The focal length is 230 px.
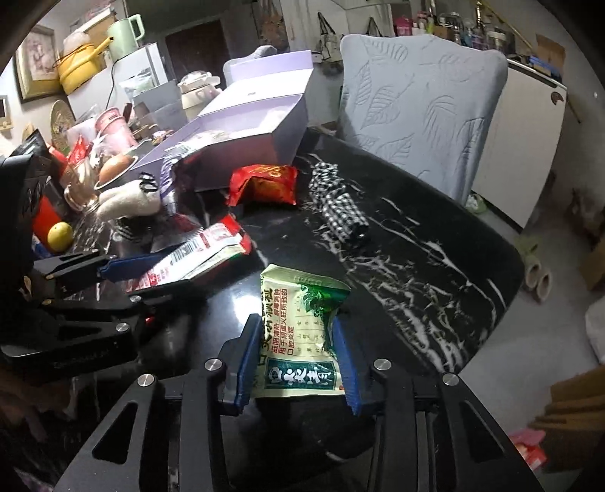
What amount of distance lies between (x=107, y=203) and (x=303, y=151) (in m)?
0.243

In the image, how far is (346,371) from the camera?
7.9cm

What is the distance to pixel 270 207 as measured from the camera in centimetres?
21.5

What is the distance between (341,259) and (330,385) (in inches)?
3.44

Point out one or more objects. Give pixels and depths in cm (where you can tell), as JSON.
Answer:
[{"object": "black marble table", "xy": [416, 265], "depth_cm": 14.8}, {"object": "green-and-white packet", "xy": [298, 314], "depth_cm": 11.6}, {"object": "padded chair", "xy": [416, 94], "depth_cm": 35.9}, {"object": "lemon", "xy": [60, 236]}]

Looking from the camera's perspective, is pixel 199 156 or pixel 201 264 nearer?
pixel 201 264

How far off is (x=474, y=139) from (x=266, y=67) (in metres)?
0.519

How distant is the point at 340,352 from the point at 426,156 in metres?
0.458

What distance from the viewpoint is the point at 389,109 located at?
1.395ft

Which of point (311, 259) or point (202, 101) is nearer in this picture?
point (311, 259)

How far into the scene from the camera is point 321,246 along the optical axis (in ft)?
0.568

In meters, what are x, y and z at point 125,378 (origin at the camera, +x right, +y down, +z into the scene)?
(-0.127, 0.089, 0.120)

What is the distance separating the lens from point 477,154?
1.010 ft

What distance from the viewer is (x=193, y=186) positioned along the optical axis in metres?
0.231

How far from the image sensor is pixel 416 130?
1.273 feet

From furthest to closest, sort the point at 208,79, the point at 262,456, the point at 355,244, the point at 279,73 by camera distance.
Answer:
the point at 279,73, the point at 208,79, the point at 355,244, the point at 262,456

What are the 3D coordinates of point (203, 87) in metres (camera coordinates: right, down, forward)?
(-0.230, -0.414, 0.421)

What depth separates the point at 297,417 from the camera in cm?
9.9
